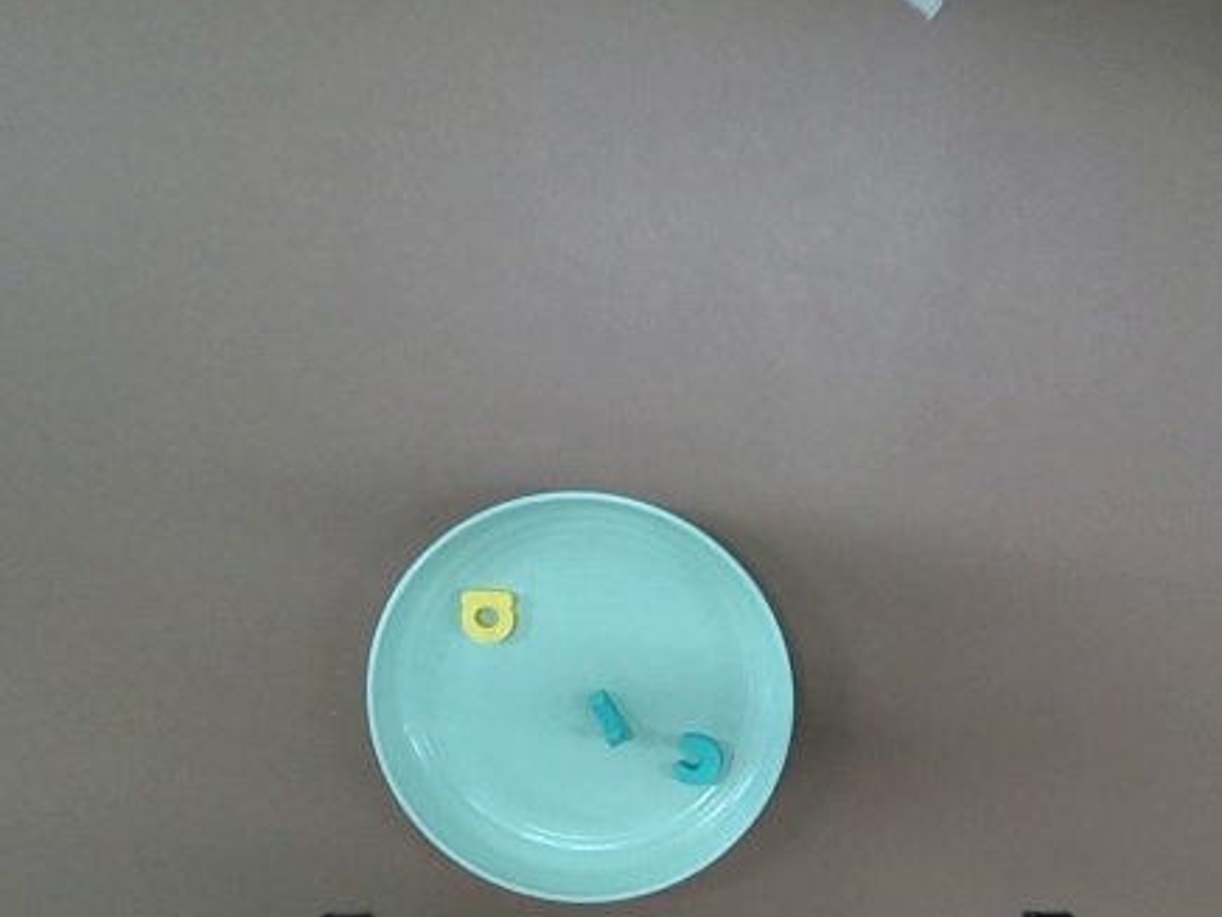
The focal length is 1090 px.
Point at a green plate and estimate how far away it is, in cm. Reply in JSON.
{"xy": [634, 609], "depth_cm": 51.6}
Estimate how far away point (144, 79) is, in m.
0.484
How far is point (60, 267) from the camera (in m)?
0.496
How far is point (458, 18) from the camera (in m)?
0.482
